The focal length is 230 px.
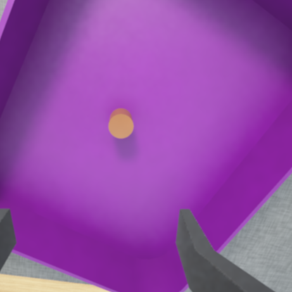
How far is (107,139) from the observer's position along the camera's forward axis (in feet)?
0.760

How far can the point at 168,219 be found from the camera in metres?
0.273

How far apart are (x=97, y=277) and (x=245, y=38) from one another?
26.9cm

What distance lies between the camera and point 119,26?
7.81 inches

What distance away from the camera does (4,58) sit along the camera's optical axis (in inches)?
6.34

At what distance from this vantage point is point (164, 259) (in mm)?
283

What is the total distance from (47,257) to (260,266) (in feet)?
0.879

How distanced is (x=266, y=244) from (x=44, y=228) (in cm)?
27.1

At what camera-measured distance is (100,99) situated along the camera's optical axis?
0.218 metres

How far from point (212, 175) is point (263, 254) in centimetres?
14.1

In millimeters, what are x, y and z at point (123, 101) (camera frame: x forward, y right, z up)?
(221, -22, 43)

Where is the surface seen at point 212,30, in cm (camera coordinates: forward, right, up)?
(20.8, 5.8, 10.3)

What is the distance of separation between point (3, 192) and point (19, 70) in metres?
0.133

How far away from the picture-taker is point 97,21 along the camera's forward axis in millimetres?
195

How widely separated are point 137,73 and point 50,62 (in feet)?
0.262

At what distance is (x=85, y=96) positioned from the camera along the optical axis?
0.705ft

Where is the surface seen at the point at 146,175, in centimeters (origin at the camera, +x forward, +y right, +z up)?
(25.0, 0.0, -3.2)

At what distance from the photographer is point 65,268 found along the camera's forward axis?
0.217m
